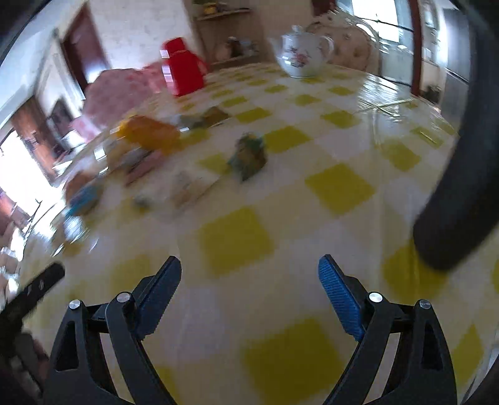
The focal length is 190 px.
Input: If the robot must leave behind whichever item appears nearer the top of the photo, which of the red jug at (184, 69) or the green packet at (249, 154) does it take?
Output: the green packet
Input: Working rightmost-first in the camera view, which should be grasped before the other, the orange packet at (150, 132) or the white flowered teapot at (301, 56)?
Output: the white flowered teapot
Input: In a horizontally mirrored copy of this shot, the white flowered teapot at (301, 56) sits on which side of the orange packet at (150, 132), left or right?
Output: left
